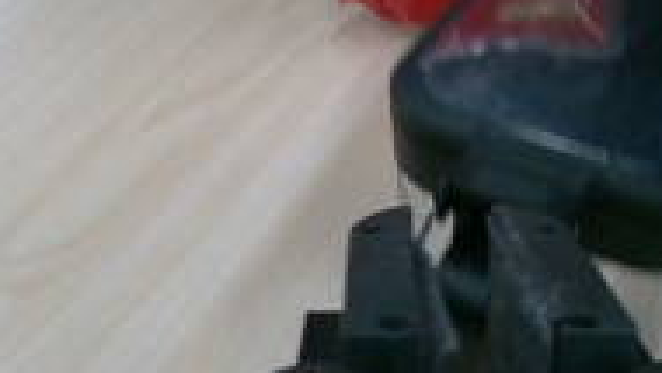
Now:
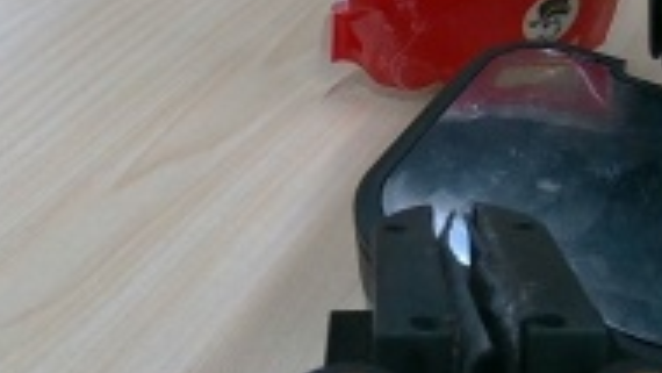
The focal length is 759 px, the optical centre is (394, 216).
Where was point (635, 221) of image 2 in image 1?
[642, 90]
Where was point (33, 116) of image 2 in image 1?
[56, 69]
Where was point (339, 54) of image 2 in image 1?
out of view
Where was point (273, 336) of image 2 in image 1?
[305, 250]
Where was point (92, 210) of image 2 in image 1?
[122, 150]
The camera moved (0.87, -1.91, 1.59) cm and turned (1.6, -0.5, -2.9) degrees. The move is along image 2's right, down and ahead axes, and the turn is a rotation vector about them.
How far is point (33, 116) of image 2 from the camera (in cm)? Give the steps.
Match in image 1: (56, 69)
Lens distortion: small
Corrected for the turn = (56, 69) rotated by (-1.6, 0.5, 2.9) degrees = (73, 75)
Shift in y = 75 - 116 = -41 px
Pixels from centre = 75 - 216 = -141 px
Depth = (focal length · move down - pixels from centre · move ahead) / shift = (759 · (-1.91) - (-141) · 1.59) / (-41) = (-1449.69 - (-224.19)) / (-41) = -1225.5 / (-41) = 29.9 cm
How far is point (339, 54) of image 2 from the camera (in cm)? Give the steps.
Match in image 1: out of view, so can't triangulate
Depth by eye ≈ 29.2 cm
